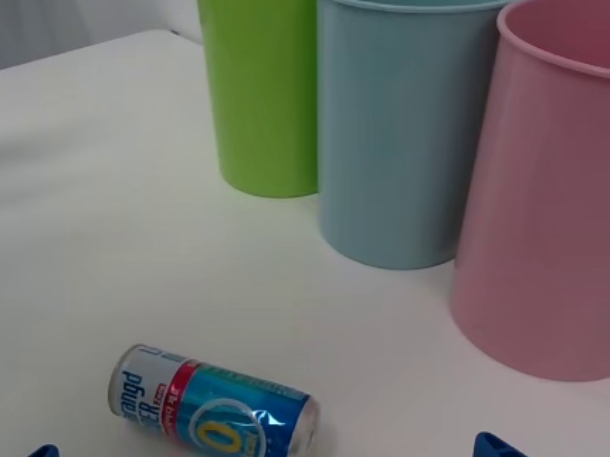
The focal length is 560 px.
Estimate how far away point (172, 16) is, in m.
1.031
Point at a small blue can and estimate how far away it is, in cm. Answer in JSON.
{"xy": [213, 409], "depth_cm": 34.6}
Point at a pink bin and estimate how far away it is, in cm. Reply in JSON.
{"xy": [545, 180], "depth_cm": 32.0}
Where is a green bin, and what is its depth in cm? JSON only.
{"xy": [270, 53], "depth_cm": 49.4}
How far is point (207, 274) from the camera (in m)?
0.513
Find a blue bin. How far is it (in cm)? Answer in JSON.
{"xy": [409, 102], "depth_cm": 39.7}
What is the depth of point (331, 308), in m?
0.471
